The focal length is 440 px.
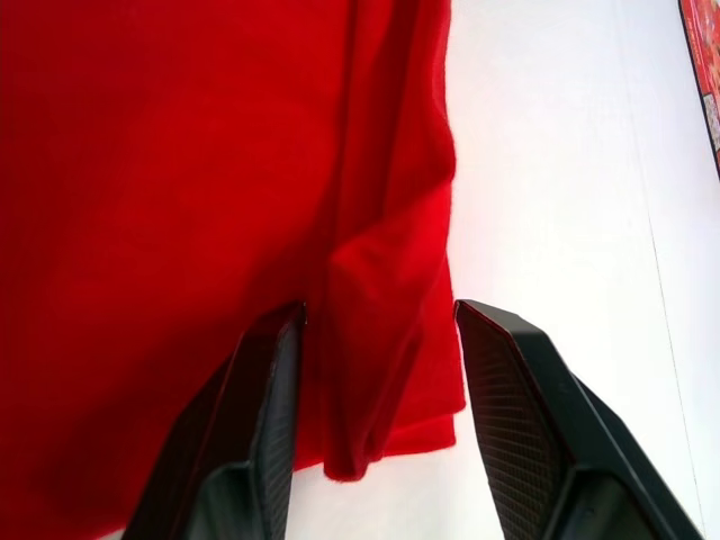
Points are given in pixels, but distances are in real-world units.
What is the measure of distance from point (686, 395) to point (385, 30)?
270 mm

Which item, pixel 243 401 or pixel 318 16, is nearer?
pixel 243 401

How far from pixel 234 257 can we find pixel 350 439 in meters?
0.046

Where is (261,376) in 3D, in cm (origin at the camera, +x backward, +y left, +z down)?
(-6.6, 1.5, 1.7)

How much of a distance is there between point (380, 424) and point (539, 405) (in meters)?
0.037

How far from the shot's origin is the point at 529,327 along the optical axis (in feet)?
0.248

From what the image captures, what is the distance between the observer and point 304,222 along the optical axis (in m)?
0.106

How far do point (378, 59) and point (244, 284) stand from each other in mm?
72

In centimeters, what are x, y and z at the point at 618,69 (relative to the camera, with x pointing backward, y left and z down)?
(-25.1, -14.9, -11.3)

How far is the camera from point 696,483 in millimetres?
250

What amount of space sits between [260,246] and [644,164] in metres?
0.254

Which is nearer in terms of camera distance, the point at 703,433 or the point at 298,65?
the point at 298,65

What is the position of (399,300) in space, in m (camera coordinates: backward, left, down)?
(-0.089, -0.008, 0.007)

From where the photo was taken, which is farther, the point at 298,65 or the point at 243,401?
the point at 298,65

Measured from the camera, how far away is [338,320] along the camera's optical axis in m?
0.091

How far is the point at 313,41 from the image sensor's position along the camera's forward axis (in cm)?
12.0

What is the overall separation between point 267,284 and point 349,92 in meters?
0.058

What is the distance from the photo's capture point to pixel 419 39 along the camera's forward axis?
11.5 centimetres

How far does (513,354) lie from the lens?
0.070 m

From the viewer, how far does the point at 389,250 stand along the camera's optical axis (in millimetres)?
93

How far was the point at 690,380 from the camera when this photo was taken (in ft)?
0.868

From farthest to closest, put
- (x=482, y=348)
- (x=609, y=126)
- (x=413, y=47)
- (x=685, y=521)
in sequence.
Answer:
(x=609, y=126) → (x=413, y=47) → (x=482, y=348) → (x=685, y=521)

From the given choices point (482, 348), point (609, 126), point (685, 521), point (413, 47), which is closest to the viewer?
point (685, 521)
